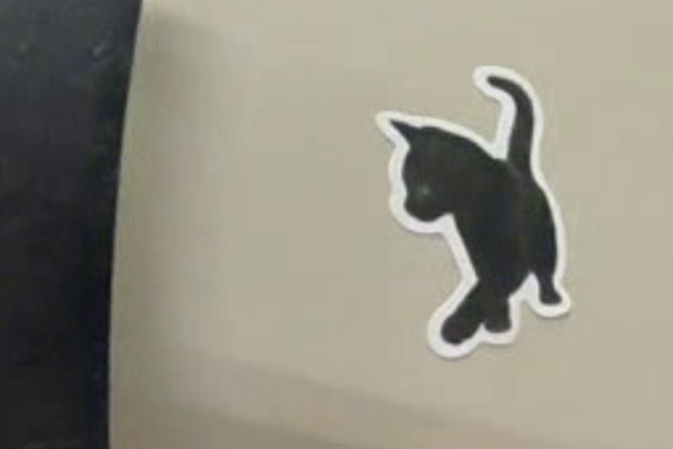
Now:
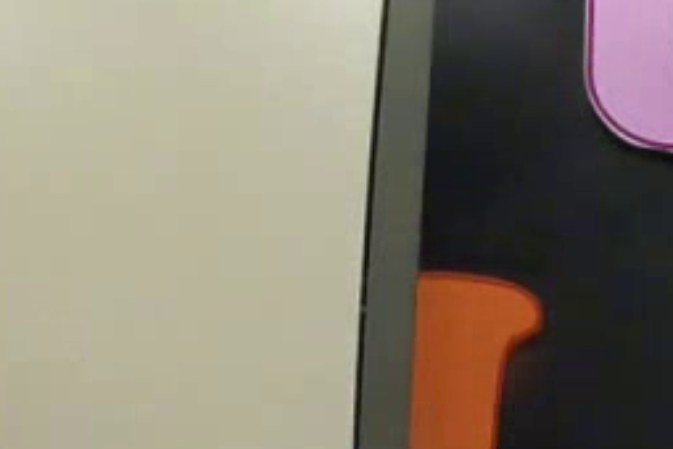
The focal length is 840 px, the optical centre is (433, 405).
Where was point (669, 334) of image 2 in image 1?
out of view
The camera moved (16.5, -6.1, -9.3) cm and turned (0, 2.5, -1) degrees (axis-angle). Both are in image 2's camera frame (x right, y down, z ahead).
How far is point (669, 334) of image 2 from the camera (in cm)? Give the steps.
Match in image 1: out of view, so can't triangulate
Depth by eye ≈ 86.6 cm
